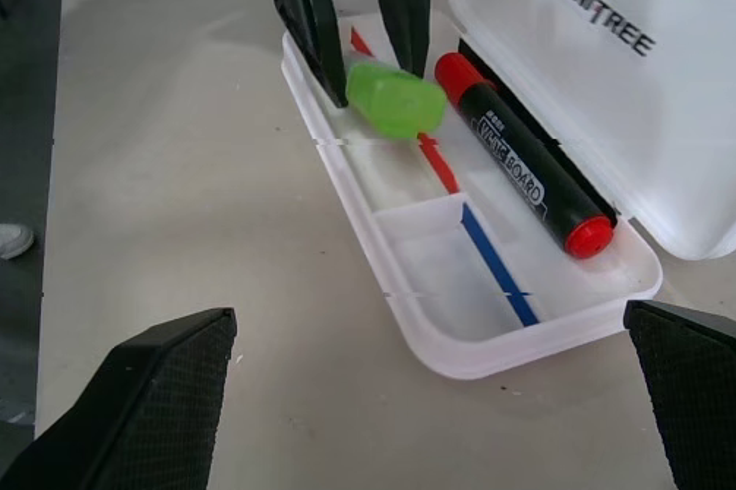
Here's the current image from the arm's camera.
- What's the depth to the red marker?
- Roughly 9.2in from the viewpoint.
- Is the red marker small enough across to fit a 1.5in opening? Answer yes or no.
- yes
